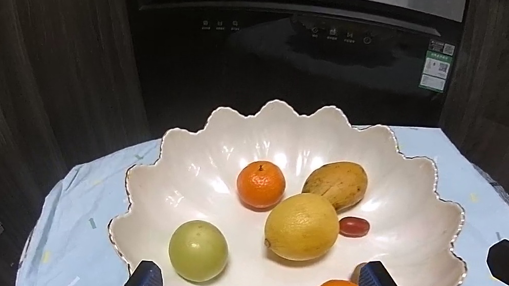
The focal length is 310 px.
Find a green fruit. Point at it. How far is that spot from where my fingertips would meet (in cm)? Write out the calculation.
Where the fingertips would meet: at (260, 264), depth ≈ 13.1 cm
Green fruit: at (197, 249), depth ≈ 22.7 cm
Forward = object depth - fingertip depth = 22.7 - 13.1 = 9.6 cm
Right of the fingertips ≈ -4.7 cm
Down from the fingertips ≈ 1.5 cm
Straight-line distance = sqrt(forward^2 + right^2 + down^2) = sqrt(9.6^2 + (-4.7)^2 + 1.5^2) = 10.8 cm
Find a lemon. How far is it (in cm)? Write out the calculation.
Position in the image: (302, 228)
Opposite edges: (264, 227), (338, 227)
Size in the image = 338 - 264 = 74 px
Real size ≈ 5.9 cm
Distance = focal length * real size / size in the image = 310 * 5.9 / 74 = 24.7 cm
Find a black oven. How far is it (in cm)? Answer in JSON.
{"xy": [242, 34], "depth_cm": 48.8}
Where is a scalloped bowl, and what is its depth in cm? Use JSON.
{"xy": [191, 182], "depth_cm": 30.3}
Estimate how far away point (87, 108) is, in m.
0.537
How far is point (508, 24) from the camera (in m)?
0.322
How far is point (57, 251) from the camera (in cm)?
26.4
